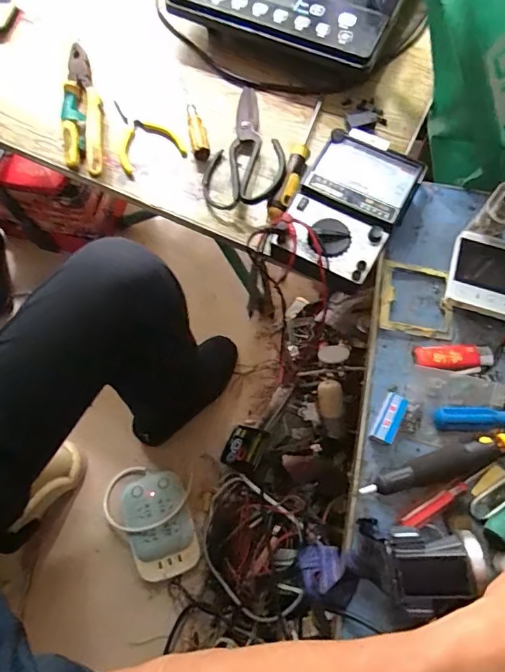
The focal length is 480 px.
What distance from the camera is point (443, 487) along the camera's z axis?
0.47m

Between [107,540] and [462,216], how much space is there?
32.26 inches

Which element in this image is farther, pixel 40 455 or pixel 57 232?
pixel 57 232

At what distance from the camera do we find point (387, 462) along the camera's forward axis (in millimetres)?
489

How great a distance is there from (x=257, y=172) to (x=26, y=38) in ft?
4.16

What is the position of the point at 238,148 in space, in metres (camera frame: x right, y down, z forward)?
(-0.018, -0.230, 0.588)

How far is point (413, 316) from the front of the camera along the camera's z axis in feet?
1.77

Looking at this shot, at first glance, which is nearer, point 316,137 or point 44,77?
point 316,137

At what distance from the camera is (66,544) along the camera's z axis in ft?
2.94

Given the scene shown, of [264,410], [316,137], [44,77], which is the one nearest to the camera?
[316,137]

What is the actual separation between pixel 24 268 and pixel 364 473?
91.4 centimetres

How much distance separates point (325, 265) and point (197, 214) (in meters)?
0.17

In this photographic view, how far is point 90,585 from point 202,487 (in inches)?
10.08

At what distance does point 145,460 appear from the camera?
0.97 m

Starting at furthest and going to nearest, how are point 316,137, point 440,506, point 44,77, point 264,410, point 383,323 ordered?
1. point 44,77
2. point 264,410
3. point 316,137
4. point 383,323
5. point 440,506

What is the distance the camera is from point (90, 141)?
57.0 cm

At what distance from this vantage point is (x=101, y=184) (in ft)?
1.91

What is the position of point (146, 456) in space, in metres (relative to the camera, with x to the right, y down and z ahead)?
(-0.214, 0.243, 0.967)

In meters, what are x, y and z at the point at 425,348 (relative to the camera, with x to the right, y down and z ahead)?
(0.187, 0.014, 0.518)

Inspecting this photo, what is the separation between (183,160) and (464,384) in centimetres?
41.9

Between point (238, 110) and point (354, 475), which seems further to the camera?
point (238, 110)

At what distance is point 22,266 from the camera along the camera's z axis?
1082 millimetres

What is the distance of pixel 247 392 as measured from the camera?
3.207 feet
